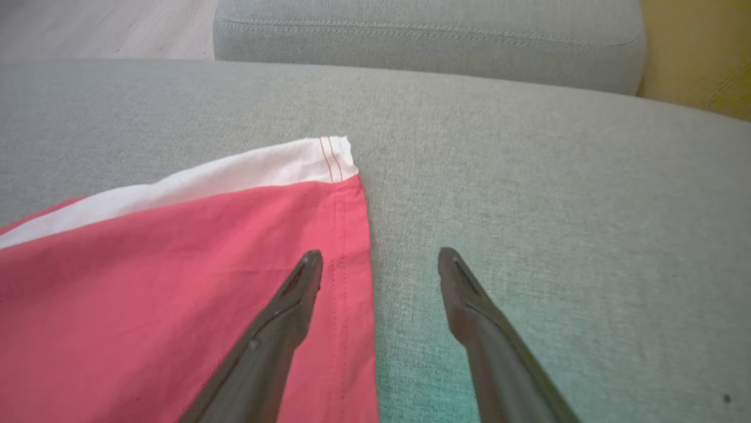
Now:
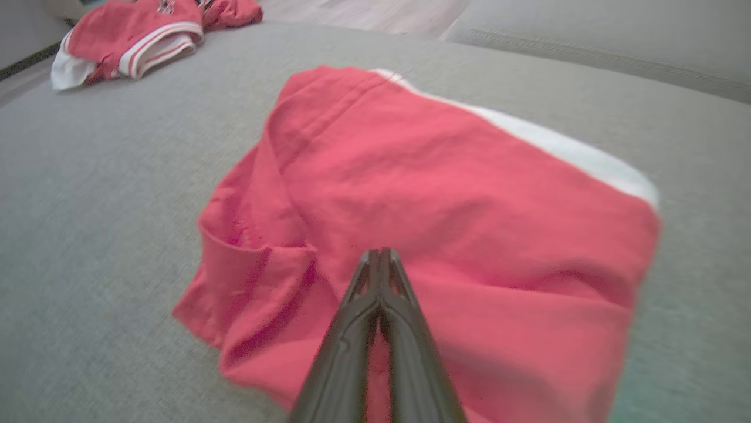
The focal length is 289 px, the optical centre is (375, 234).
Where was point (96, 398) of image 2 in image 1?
out of view
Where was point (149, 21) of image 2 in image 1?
out of view
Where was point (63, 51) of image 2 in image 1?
out of view
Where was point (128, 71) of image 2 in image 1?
out of view
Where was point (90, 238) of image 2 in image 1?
out of view
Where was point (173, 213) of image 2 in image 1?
out of view
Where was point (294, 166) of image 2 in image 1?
out of view
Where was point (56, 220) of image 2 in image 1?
out of view
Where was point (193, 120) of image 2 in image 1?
out of view
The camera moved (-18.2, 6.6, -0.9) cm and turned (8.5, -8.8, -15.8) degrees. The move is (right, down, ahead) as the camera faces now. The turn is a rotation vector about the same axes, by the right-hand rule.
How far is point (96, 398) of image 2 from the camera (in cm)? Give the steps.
Same point in image 1: out of view, so can't triangulate
Depth by eye: about 12.4 cm
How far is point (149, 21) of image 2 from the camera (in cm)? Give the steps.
Same point in image 1: out of view, so can't triangulate
Depth by eye: about 29.3 cm
